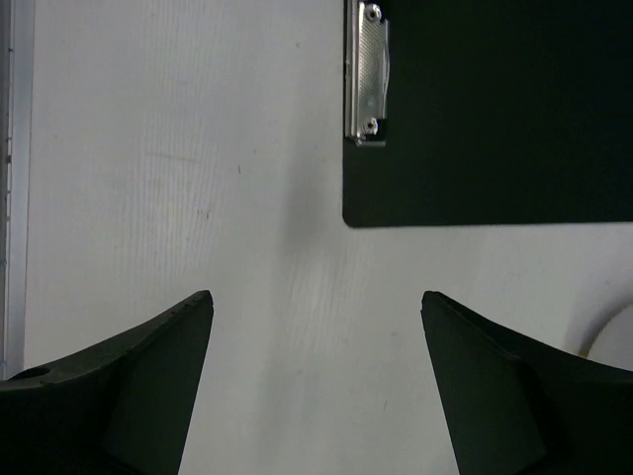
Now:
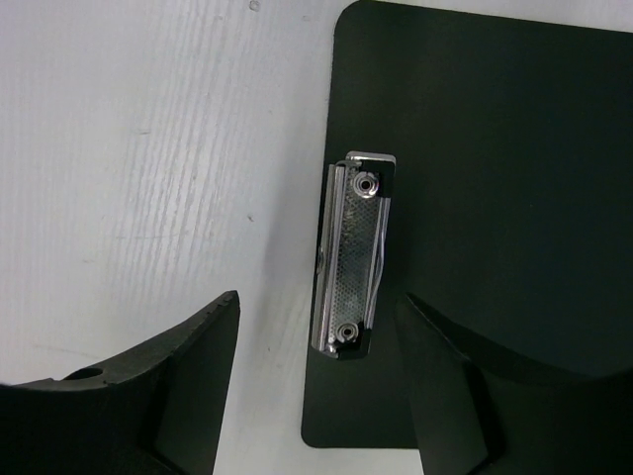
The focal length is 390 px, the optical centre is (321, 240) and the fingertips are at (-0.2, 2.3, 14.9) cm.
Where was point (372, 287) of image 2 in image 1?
[384, 88]
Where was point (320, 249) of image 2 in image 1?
[346, 61]
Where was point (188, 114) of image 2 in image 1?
out of view
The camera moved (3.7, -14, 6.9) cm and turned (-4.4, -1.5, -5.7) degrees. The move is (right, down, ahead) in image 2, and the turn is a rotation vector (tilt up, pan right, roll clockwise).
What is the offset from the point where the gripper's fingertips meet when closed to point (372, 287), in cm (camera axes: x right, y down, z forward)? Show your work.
Same point in image 1: (384, 88)
Lens distortion: small
Without the rotation = (384, 88) rotated by (4.4, 1.5, 5.7) degrees = (414, 59)
Parallax in y = 59 − 287 = -228 px
Pixels from centre = 59 − 240 = -181 px
Depth = (focal length × move down − pixels from centre × move ahead) ÷ parallax = (390 × (-14) − (-181) × 6.9) ÷ (-228) = (-5460 − (-1248.9)) ÷ (-228) = -4211.1 ÷ (-228) = 18.5 cm
Right of the camera = (x − centre x) × depth ÷ focal length = (372 − 321) × 18.5 ÷ 390 = 2.4 cm
Down from the camera = (y − centre y) × depth ÷ focal length = (287 − 240) × 18.5 ÷ 390 = 2.2 cm
Offset = (right, down, depth) − fingertips = (2.4, 2.2, 18.5) − (-0.2, 2.3, 14.9) = (2.6, -0.1, 3.6) cm
Is that point where the fingertips would close? no
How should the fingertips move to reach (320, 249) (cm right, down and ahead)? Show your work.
Same point in image 1: (346, 61)
Lens distortion: small
Without the rotation = (346, 61) rotated by (4.4, 1.5, 5.7) degrees = (377, 27)
Parallax in y = 27 − 249 = -222 px
Pixels from centre = 27 − 240 = -213 px
Depth = (focal length × move down − pixels from centre × move ahead) ÷ parallax = (390 × (-14) − (-213) × 6.9) ÷ (-222) = (-5460 − (-1469.7)) ÷ (-222) = -3990.3 ÷ (-222) = 18.0 cm
Right of the camera = (x − centre x) × depth ÷ focal length = (320 − 321) × 18.0 ÷ 390 = 0.0 cm
Down from the camera = (y − centre y) × depth ÷ focal length = (249 − 240) × 18.0 ÷ 390 = 0.4 cm
Offset = (right, down, depth) − fingertips = (0.0, 0.4, 18.0) − (-0.2, 2.3, 14.9) = (0.2, -1.9, 3.1) cm
Is that point where the fingertips would close? no
